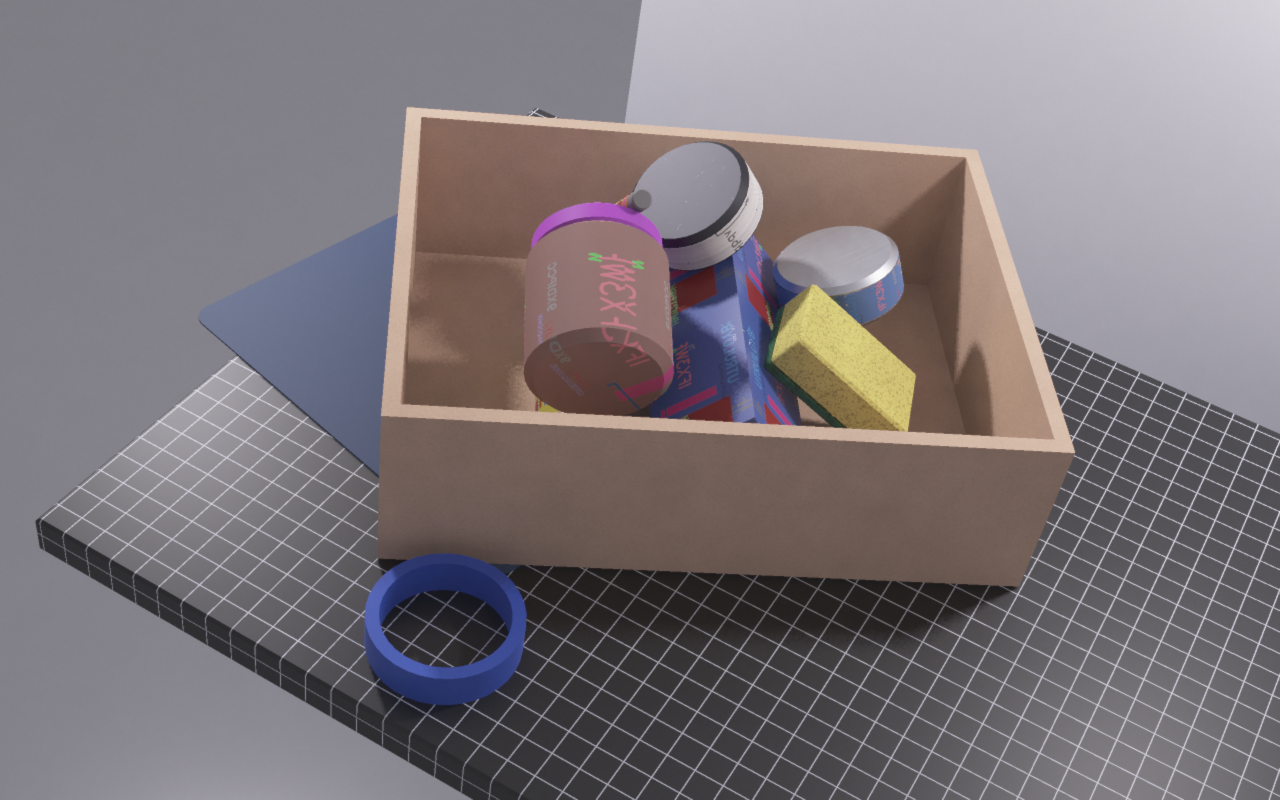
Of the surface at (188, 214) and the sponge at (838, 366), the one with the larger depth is the surface at (188, 214).
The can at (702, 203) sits 111.4 cm from the camera.
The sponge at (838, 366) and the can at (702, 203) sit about 14.0 cm from each other.
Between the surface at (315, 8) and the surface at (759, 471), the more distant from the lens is the surface at (315, 8).
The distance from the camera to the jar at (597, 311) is 100.5 cm.
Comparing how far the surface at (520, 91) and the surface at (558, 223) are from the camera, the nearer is the surface at (558, 223).
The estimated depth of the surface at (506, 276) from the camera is 124.1 cm.
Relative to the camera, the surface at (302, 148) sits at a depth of 261.1 cm.
